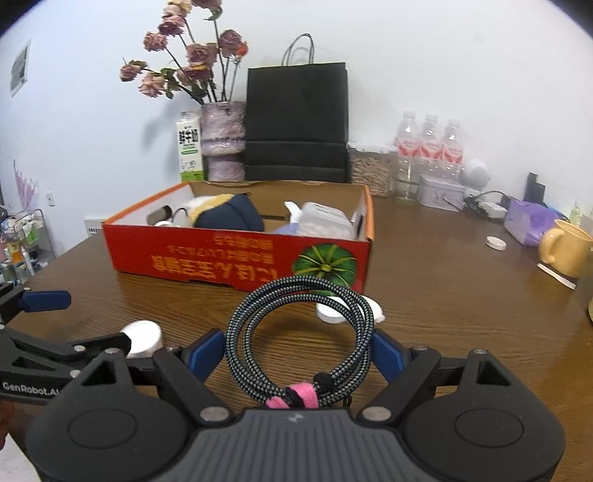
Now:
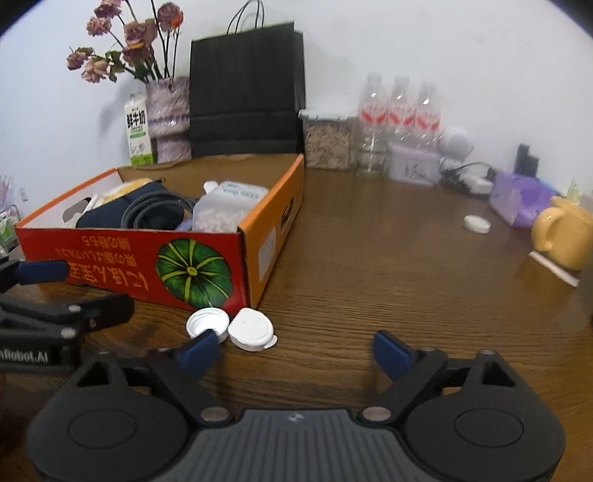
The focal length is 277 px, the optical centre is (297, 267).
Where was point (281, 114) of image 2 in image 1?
[333, 144]
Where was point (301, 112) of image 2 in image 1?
[348, 144]
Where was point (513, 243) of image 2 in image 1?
[524, 258]
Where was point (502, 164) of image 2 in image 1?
[513, 192]
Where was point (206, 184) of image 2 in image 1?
[286, 203]
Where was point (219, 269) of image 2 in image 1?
[349, 267]
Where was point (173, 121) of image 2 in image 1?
[228, 143]
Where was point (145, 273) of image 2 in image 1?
[278, 269]
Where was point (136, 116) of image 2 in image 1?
[189, 134]
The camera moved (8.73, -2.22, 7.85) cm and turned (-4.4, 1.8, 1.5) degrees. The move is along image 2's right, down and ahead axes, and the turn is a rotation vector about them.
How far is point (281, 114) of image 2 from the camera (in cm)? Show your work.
Match in image 1: (333, 144)
Lens distortion: too large to triangulate
Depth ~ 49.8 cm
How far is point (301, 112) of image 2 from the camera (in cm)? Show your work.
Match in image 1: (348, 144)
Lens distortion: too large to triangulate
Depth ~ 50.0 cm
